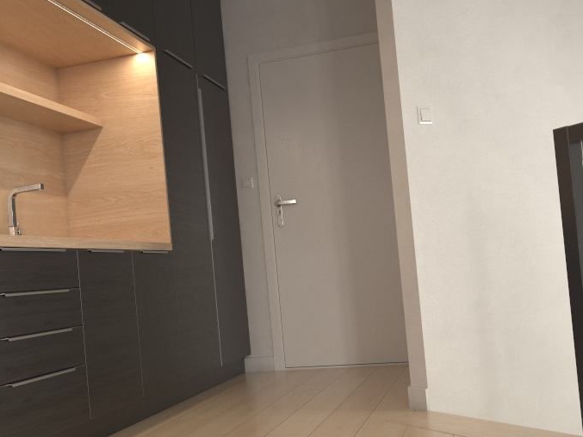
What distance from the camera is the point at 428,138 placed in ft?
11.2

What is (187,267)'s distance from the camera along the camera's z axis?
4.16m

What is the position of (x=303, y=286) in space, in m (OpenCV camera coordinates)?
(0.08, 0.45, 5.05)

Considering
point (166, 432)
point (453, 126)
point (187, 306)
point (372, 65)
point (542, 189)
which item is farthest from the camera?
point (372, 65)

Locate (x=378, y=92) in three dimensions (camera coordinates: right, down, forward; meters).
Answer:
(0.55, -0.80, 4.99)

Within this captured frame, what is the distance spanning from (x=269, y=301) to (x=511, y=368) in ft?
6.39

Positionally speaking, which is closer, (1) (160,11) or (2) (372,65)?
(1) (160,11)

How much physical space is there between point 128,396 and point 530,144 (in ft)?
7.23

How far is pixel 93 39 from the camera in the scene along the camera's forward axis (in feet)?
12.4

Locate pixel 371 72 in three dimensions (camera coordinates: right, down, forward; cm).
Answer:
(51, -93, 501)

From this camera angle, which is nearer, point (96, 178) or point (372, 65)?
point (96, 178)

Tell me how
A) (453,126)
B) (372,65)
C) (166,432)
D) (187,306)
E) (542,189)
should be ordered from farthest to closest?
(372,65) → (187,306) → (542,189) → (453,126) → (166,432)

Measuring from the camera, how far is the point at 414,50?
3.42 meters

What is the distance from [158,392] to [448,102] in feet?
6.40

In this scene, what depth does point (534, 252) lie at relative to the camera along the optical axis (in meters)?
3.66

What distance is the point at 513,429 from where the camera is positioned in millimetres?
2780

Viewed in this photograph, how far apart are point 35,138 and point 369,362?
2.48 metres

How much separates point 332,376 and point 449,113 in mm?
1825

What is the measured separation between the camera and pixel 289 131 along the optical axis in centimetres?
512

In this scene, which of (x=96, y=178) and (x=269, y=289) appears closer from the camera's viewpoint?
(x=96, y=178)

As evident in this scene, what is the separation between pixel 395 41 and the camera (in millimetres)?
3370

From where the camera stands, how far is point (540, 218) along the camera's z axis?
3.71m

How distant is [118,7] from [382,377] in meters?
2.45
